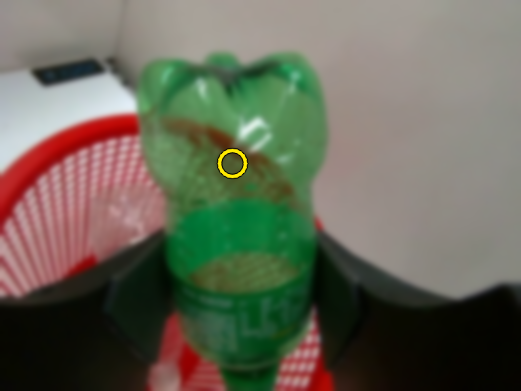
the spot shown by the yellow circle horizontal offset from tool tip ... 0.2 cm to the left
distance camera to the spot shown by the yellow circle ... 10.5 cm
